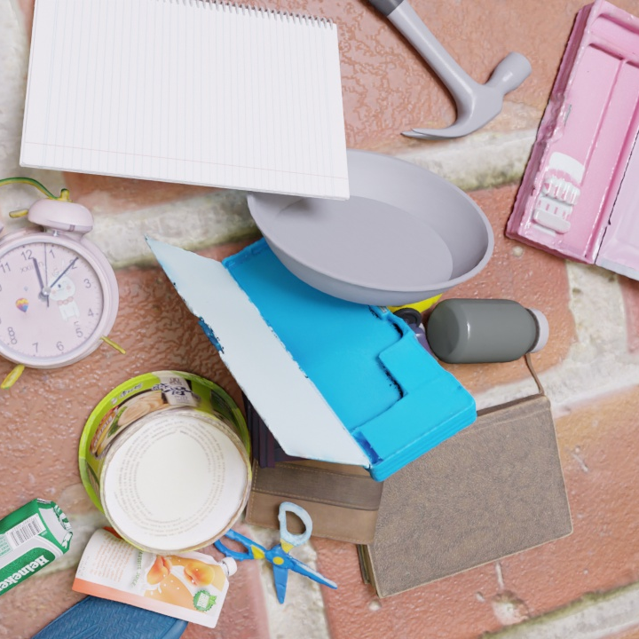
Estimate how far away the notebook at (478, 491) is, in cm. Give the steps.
Opposite edges: (358, 549), (564, 478)
Physical size ≈ 20.8 cm
Apparent size = √((564 − 358)² + (549 − 478)²) = 218 px
Focal length ≈ 810 px
Distance = focal length × physical size ÷ apparent size = 810 × 20.8 ÷ 218 = 77.3 cm
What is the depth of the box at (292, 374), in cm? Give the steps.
Opposite edges: (168, 244), (382, 481)
Physical size ≈ 24.3 cm
Apparent size = √((382 − 168)² + (481 − 244)²) = 319 px
Distance = focal length × physical size ÷ apparent size = 810 × 24.3 ÷ 319 = 61.7 cm
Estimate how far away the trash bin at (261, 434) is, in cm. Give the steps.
Opposite edges: (251, 434), (425, 337)
Physical size ≈ 16.7 cm
Apparent size = √((425 − 251)² + (434 − 337)²) = 199 px
Distance = focal length × physical size ÷ apparent size = 810 × 16.7 ÷ 199 = 68.0 cm
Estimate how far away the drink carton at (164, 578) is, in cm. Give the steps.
Opposite edges: (82, 555), (226, 594)
Physical size ≈ 12.5 cm
Apparent size = √((226 − 82)² + (594 − 555)²) = 149 px
Distance = focal length × physical size ÷ apparent size = 810 × 12.5 ÷ 149 = 68.0 cm
